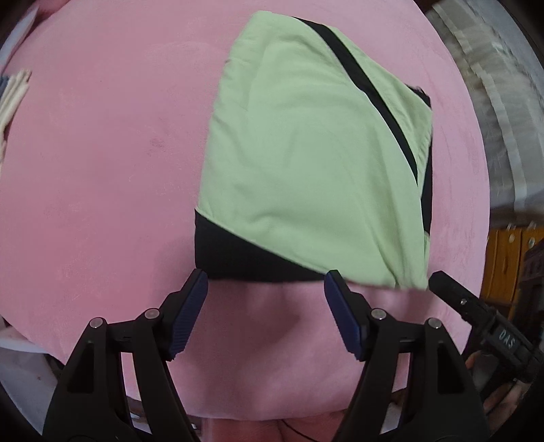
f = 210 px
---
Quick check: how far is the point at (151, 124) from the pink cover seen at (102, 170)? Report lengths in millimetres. about 78 mm
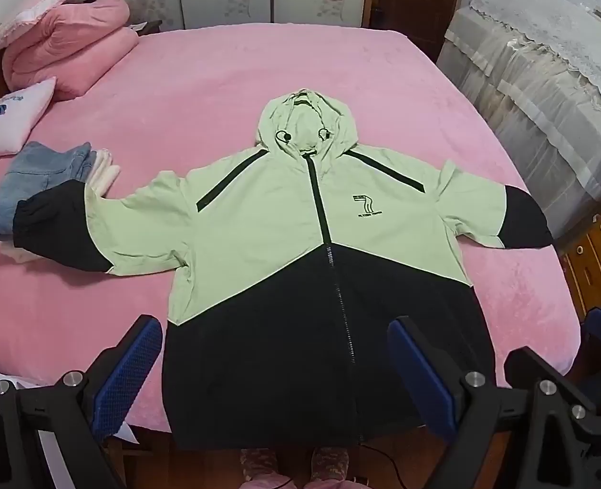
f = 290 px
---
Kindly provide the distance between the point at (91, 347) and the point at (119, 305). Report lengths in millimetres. about 122 mm
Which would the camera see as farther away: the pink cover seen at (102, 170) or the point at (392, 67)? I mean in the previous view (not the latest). the point at (392, 67)
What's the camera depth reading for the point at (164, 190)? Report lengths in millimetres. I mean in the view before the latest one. about 190 mm
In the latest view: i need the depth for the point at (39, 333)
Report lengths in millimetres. about 488 mm
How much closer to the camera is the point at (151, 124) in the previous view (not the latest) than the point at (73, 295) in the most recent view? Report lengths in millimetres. 369 mm
